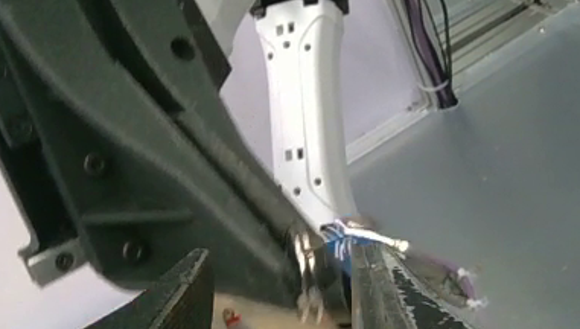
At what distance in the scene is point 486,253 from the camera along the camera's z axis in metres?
0.624

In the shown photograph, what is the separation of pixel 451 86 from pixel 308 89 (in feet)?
1.181

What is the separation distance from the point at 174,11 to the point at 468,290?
1.524 ft

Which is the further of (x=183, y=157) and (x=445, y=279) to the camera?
(x=445, y=279)

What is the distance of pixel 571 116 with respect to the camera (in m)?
0.720

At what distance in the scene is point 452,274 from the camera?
0.609m

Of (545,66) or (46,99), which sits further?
(545,66)

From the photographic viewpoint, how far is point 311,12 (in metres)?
0.526

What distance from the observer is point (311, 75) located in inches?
20.53

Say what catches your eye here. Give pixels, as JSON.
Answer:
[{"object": "ring", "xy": [306, 267]}]

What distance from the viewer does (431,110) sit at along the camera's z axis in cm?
83.8

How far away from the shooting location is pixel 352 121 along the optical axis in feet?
2.746

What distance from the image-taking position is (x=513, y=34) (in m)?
0.893

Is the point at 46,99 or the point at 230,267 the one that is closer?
the point at 230,267

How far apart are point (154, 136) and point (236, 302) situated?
0.050 meters

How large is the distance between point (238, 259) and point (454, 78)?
0.745 metres

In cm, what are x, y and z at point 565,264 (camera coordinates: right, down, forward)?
(24.6, 8.9, 57.6)

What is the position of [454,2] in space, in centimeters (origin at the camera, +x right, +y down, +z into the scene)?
(26.4, -26.0, 103.2)
